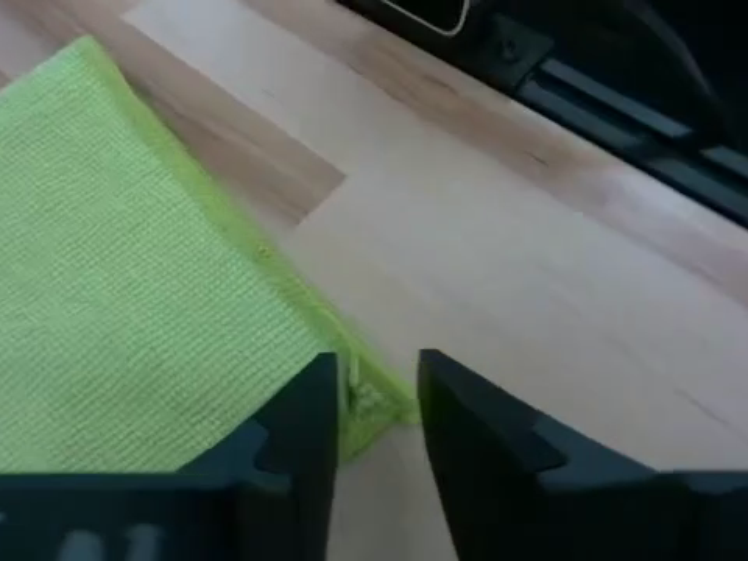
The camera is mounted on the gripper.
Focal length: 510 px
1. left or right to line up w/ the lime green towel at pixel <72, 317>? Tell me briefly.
Looks like left.
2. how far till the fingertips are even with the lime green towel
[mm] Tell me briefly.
23 millimeters ahead.
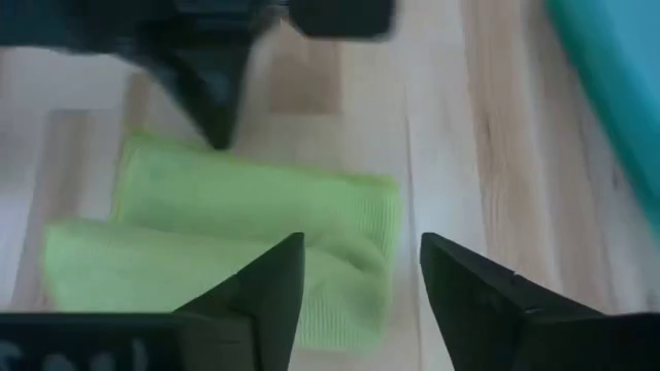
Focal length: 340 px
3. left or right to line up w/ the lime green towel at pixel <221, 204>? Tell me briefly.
Looks like left.
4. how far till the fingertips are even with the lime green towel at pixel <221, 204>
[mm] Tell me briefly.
78 millimeters ahead.
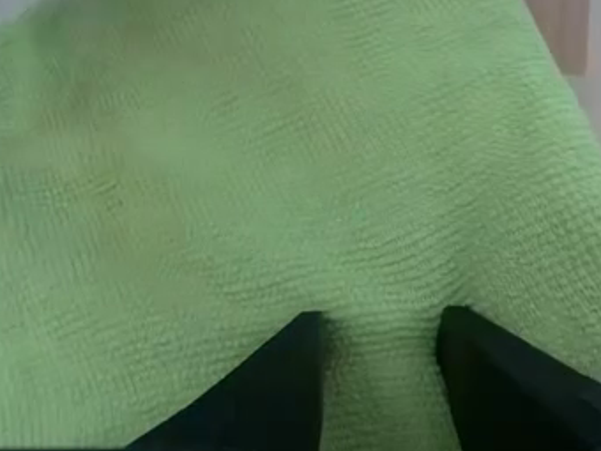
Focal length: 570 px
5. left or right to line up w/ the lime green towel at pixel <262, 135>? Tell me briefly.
Looks like left.
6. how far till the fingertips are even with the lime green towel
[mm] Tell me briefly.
30 millimeters ahead.
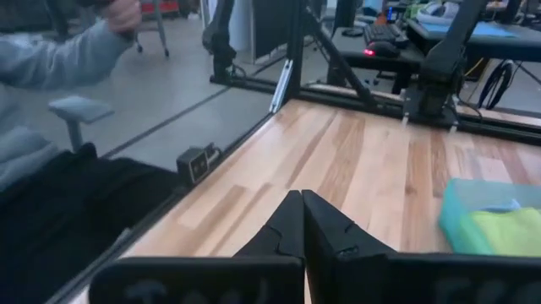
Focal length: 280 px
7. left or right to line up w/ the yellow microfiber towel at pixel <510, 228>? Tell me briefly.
Looks like right.
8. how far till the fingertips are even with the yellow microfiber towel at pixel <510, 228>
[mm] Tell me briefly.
173 millimeters ahead.
